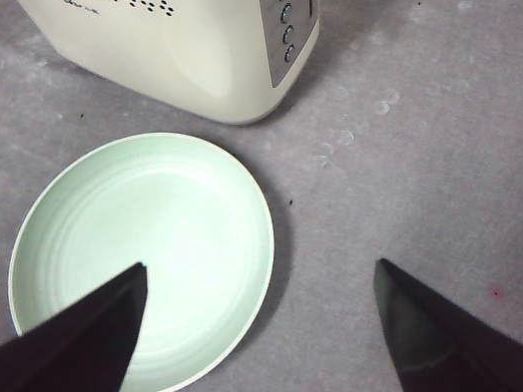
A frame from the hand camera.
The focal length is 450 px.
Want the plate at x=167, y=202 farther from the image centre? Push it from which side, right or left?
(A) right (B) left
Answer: A
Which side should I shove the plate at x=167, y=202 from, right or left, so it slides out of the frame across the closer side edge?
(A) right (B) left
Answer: A
